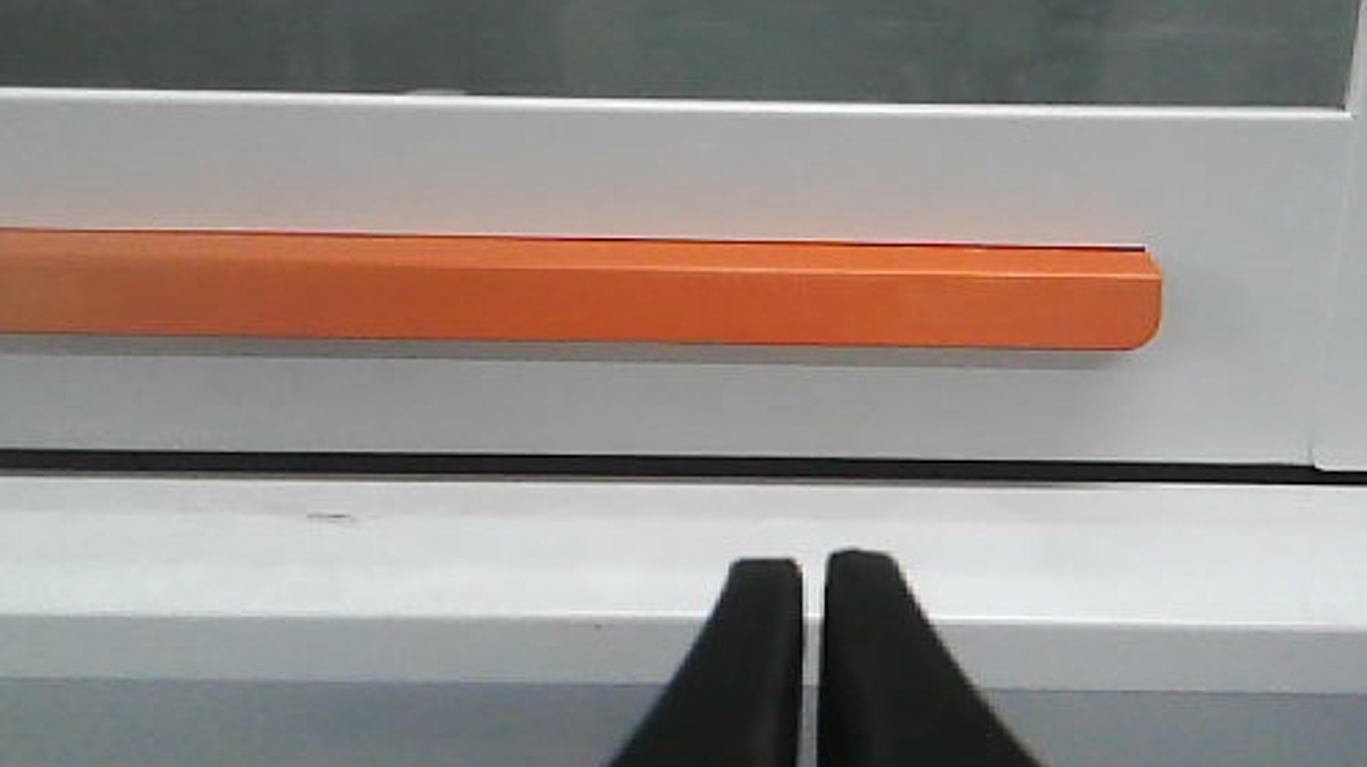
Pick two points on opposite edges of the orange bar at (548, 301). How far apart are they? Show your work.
Physical size: about 3.0 cm
Endpoints: (548, 343), (549, 238)
Size in pixels = sqrt((549 - 548)^2 + (343 - 238)^2) = 105 px
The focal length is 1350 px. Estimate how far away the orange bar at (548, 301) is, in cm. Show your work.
Distance = focal length * physical size / size in pixels = 1350 * 3.0 / 105 = 38.6 cm
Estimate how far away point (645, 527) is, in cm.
36.2
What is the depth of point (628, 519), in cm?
36.7
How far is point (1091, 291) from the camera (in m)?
0.357
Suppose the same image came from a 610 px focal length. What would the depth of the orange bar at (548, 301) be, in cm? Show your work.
Distance = focal length * physical size / size in pixels = 610 * 3.0 / 105 = 17.4 cm
